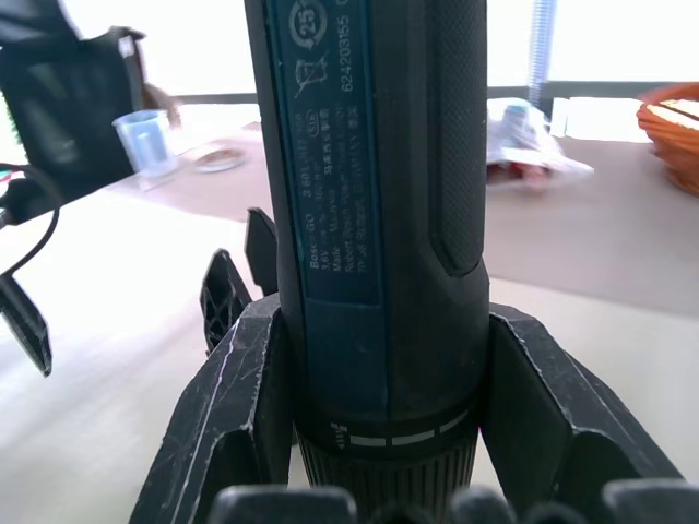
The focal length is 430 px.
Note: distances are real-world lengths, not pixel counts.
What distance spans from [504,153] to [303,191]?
455mm

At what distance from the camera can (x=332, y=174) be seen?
0.061 metres

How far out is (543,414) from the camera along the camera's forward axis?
6.1cm

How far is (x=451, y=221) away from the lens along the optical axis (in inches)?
2.46

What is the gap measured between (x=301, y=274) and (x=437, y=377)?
2.7 centimetres

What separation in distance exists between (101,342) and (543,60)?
86.3 cm

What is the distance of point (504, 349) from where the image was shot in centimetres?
7.3

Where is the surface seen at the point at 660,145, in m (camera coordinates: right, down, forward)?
(0.327, -0.117, 0.445)

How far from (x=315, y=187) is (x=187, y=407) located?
3.6cm

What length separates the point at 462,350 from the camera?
7.0 centimetres

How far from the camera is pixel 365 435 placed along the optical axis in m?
0.072

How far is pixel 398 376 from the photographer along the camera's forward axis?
68 mm

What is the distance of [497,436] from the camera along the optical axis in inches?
2.96

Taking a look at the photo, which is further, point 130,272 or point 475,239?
point 130,272

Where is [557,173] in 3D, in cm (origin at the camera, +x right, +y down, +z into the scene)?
(22.3, -9.1, 45.8)

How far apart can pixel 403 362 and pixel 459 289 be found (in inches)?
0.56

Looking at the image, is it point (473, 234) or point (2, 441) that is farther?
point (2, 441)

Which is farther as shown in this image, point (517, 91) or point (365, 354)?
point (517, 91)

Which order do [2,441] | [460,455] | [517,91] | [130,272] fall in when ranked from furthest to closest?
[517,91] → [130,272] → [2,441] → [460,455]

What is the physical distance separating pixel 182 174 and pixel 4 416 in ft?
1.649

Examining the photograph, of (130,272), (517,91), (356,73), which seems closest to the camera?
(356,73)

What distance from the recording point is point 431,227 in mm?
62

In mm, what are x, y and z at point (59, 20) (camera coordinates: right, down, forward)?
(-667, -543, 967)
